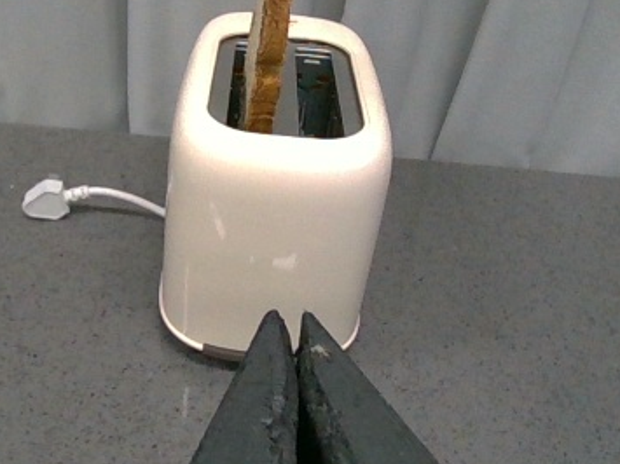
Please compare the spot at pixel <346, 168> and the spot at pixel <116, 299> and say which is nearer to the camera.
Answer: spot at pixel <346, 168>
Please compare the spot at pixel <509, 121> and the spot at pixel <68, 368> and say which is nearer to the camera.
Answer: spot at pixel <68, 368>
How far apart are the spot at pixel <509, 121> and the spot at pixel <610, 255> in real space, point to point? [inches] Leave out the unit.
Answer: 6.0
